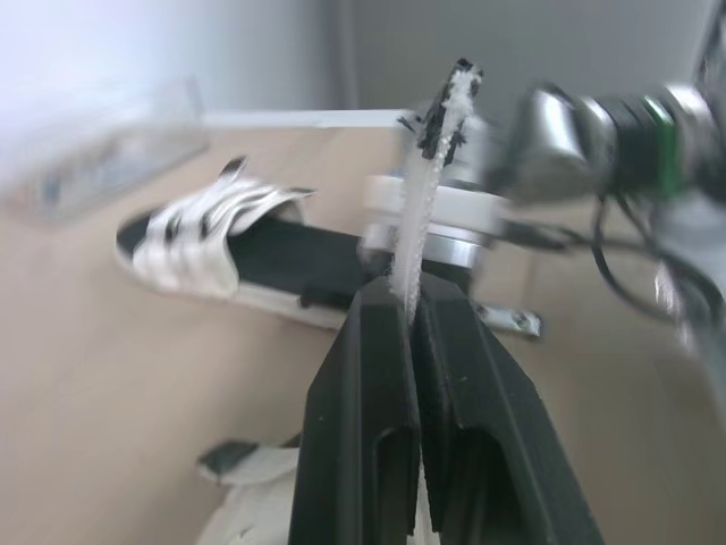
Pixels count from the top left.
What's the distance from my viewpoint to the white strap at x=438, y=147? 7.3 cm
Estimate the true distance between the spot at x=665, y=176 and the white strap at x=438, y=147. 26.4 cm
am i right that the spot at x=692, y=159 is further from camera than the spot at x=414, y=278 yes
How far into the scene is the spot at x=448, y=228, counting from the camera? 21.6 cm
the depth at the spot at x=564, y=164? 26.5 cm
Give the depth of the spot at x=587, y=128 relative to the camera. 26.8 cm
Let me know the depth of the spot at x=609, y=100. 27.5 cm
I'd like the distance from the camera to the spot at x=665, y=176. 27.2 cm
